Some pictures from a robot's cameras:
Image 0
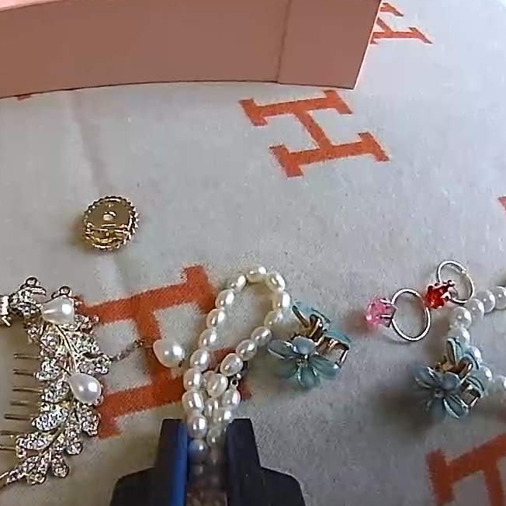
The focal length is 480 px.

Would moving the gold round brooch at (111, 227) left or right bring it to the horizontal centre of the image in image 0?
right

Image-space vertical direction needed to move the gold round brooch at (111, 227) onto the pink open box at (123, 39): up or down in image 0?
up

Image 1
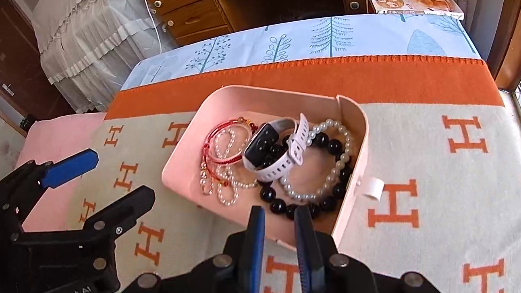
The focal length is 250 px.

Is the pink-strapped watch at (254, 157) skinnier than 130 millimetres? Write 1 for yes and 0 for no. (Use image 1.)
1

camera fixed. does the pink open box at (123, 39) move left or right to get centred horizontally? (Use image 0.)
right

